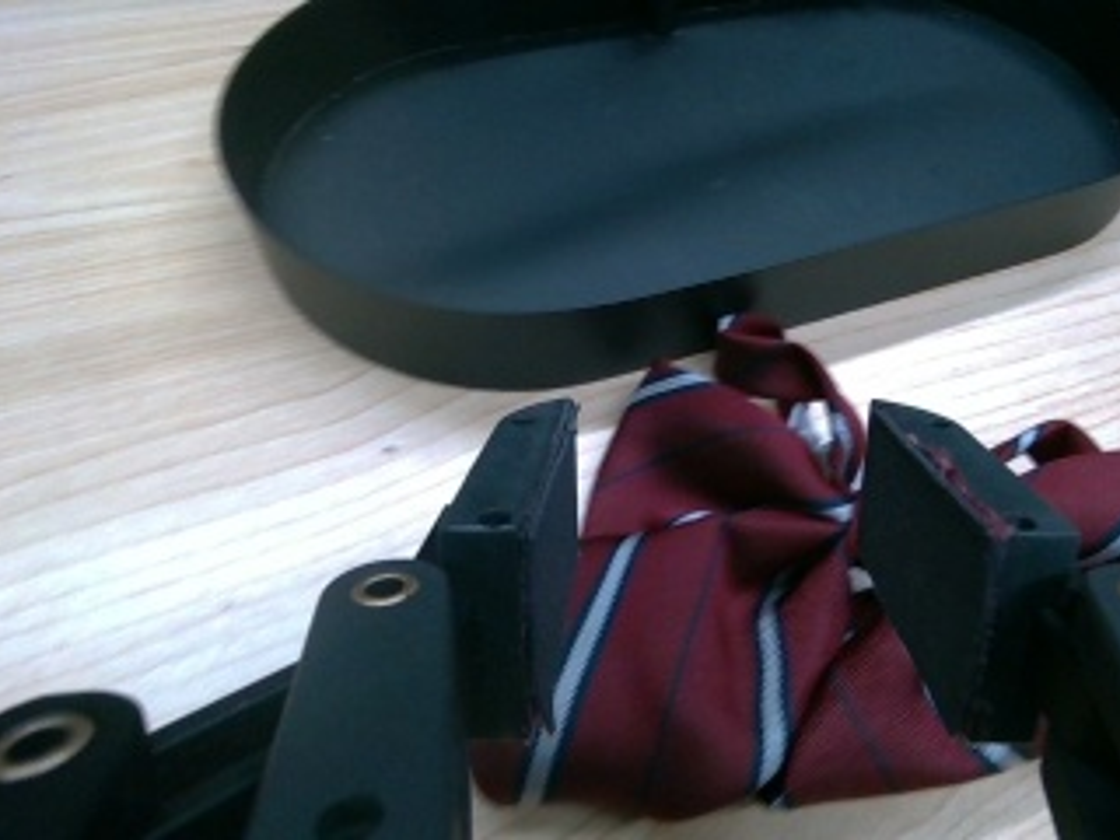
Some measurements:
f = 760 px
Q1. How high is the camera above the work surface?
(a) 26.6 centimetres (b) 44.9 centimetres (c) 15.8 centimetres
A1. c

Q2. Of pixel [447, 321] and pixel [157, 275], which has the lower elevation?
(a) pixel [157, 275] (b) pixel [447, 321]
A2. a

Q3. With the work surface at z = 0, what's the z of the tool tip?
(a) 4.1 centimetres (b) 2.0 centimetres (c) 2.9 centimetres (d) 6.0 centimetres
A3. d

